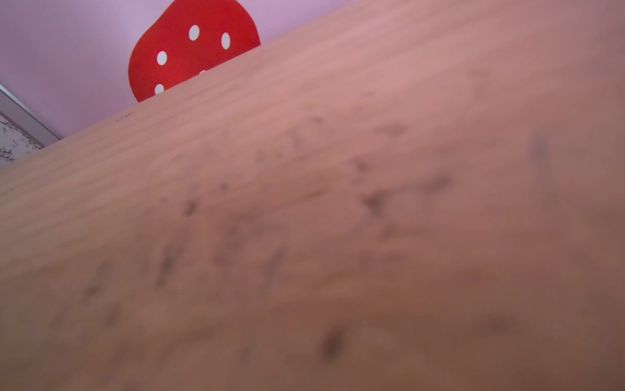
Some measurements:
(1) How far away does pixel column 204, row 4 sit from the point where this was shot?
Solution: around 256 millimeters
(2) How far back from the lens is pixel column 59, row 68?
Solution: around 278 millimeters
(3) distance from camera to pixel column 277, row 26?
Solution: around 274 millimeters
(4) Guess how far pixel column 164, row 2 is from the lens.
Solution: around 253 millimeters
(5) what depth is pixel column 263, row 25 at
Solution: around 273 millimeters
(6) What's the depth to pixel column 38, row 24?
Solution: around 251 millimeters
(7) what is distance of pixel column 187, row 55 to the camera
Solution: around 285 millimeters
